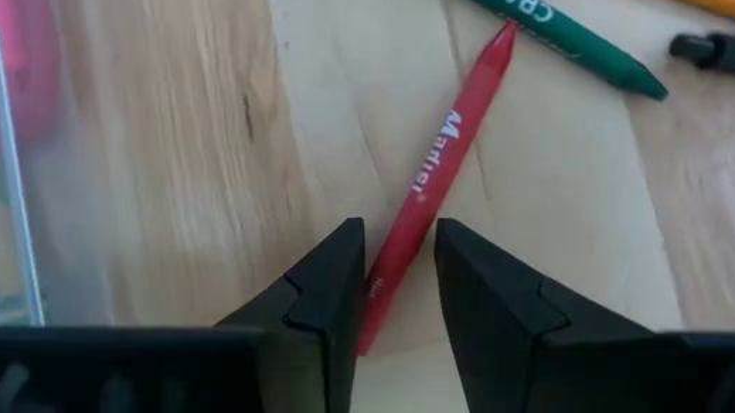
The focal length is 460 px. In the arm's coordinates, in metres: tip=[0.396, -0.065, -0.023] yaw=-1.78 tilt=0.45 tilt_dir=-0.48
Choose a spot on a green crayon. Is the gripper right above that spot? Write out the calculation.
Green crayon: at (517, 0)
Where the gripper would land: (403, 242)
Error right in the picture ≈ 0.022 m
Error up in the picture ≈ 0.054 m
Picture right, in the arm's axes = (cos(yaw), sin(yaw)) = (cos(-1.78), sin(-1.78)) = (-0.208, -0.978)
Picture up, in the arm's axes = (-sin(yaw), cos(yaw)) = (0.978, -0.208)
Move = error right × picture right + error up × picture up = 0.022 × (-0.208, -0.978) + 0.054 × (0.978, -0.208) = (0.048, -0.033) m
Goal = tip + move = (0.396, -0.065) + (0.048, -0.033) = (0.444, -0.098) m
Distance to move = √(0.048² + (-0.033)²) = 0.058 m
Lined up (within 0.02 m)? 0.058 ≥ 0.02, so no
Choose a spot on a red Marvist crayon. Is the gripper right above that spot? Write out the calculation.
Red Marvist crayon: at (432, 184)
Where the gripper would land: (403, 242)
Error right in the picture ≈ 0.003 m
Error up in the picture ≈ 0.014 m
Picture right, in the arm's axes = (cos(yaw), sin(yaw)) = (cos(-1.78), sin(-1.78)) = (-0.208, -0.978)
Picture up, in the arm's axes = (-sin(yaw), cos(yaw)) = (0.978, -0.208)
Move = error right × picture right + error up × picture up = 0.003 × (-0.208, -0.978) + 0.014 × (0.978, -0.208) = (0.013, -0.006) m
Goal = tip + move = (0.396, -0.065) + (0.013, -0.006) = (0.409, -0.071) m
Distance to move = √(0.013² + (-0.006)²) = 0.014 m
Lined up (within 0.02 m)? 0.014 < 0.02, so yes
